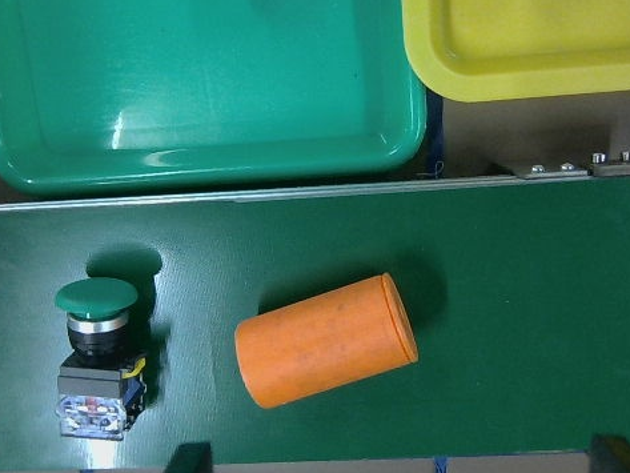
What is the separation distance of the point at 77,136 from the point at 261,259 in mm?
149

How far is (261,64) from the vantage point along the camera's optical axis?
14.35 inches

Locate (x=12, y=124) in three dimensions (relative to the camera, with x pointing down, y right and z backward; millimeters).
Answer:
(-65, -176, -371)

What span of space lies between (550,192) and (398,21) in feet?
0.407

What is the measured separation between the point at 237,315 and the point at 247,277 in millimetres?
22

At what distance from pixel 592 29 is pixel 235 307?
0.832 feet

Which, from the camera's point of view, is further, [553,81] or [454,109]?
[454,109]

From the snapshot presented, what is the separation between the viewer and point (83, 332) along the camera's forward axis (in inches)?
12.53

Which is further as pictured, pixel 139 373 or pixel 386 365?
pixel 139 373

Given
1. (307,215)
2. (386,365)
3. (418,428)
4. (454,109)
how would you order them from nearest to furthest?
(386,365), (307,215), (418,428), (454,109)

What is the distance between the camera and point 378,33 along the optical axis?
0.354 metres

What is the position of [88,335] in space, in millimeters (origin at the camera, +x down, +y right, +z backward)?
(49, -113, -318)

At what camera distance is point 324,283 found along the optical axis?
1.061ft

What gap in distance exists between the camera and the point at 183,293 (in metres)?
0.332

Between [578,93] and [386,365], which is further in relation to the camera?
[578,93]

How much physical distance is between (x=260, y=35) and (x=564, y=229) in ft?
0.660

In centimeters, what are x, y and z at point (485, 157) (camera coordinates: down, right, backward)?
(-4.7, 10.3, -36.8)

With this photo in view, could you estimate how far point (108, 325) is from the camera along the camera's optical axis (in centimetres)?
32.0

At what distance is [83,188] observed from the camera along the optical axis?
0.372 m

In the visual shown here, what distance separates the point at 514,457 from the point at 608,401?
0.111m

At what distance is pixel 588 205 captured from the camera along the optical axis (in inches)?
11.79

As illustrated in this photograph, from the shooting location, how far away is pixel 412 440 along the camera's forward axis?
13.31 inches

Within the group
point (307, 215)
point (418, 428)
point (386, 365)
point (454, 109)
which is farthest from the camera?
point (454, 109)
